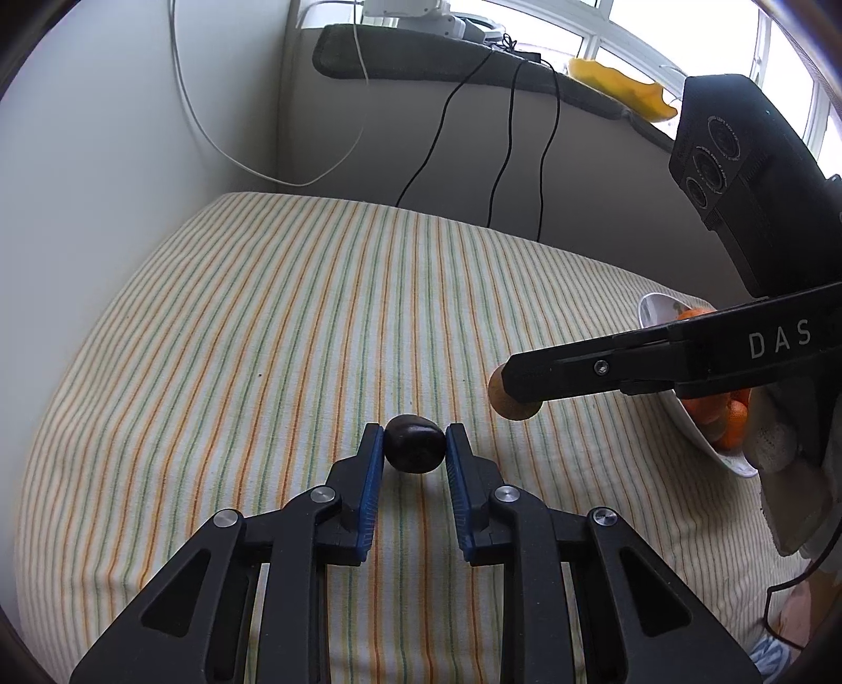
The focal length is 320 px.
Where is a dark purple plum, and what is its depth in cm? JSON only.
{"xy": [413, 444], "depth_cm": 11.9}
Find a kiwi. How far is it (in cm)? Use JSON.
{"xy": [508, 402], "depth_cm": 12.6}
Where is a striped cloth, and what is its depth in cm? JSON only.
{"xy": [294, 325], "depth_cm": 17.0}
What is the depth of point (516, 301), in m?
0.220
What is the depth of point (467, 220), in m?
0.437
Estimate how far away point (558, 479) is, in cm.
13.8
